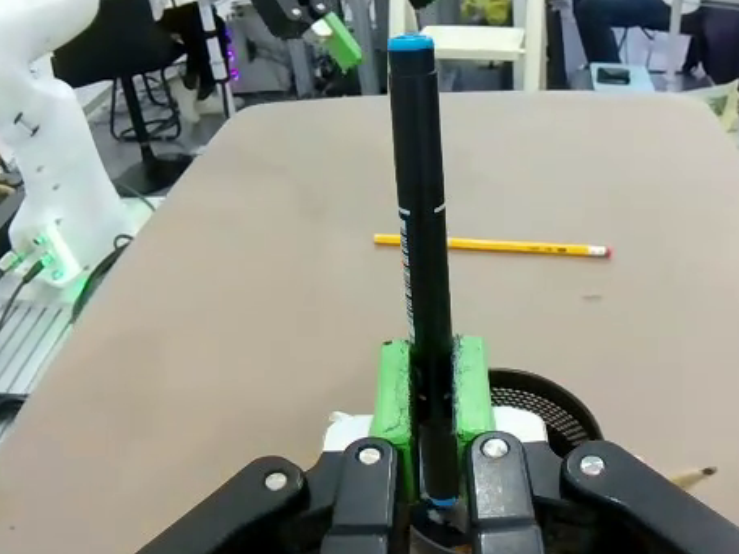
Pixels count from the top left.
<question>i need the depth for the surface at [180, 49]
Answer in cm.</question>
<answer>About 224.3 cm.</answer>
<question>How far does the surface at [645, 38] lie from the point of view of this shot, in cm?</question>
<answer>About 258.3 cm.</answer>
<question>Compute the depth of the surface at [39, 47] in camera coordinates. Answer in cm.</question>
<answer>About 57.4 cm.</answer>
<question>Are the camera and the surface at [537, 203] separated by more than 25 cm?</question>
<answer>Yes.</answer>
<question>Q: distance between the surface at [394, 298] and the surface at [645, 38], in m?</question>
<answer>About 2.842 m.</answer>
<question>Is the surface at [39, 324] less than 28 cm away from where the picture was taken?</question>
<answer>No.</answer>
